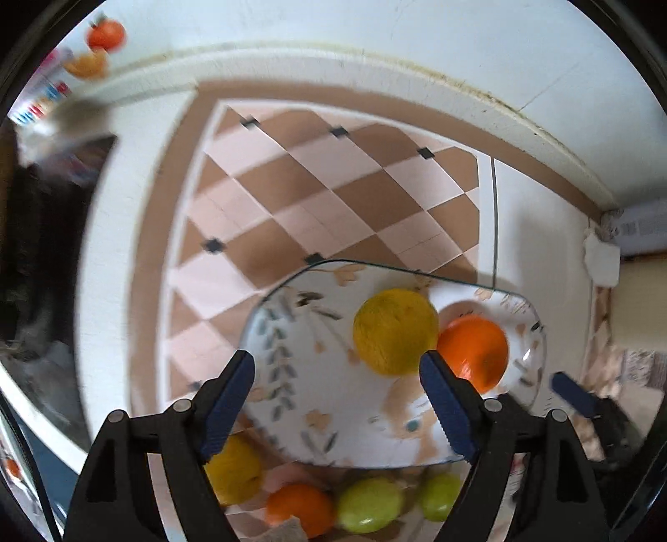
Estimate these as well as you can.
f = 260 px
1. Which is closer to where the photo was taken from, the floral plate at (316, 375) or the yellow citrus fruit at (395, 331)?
the yellow citrus fruit
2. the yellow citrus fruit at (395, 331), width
5 centimeters
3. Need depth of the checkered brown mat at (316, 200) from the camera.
20 centimeters
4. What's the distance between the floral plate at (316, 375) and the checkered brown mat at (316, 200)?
14 centimeters
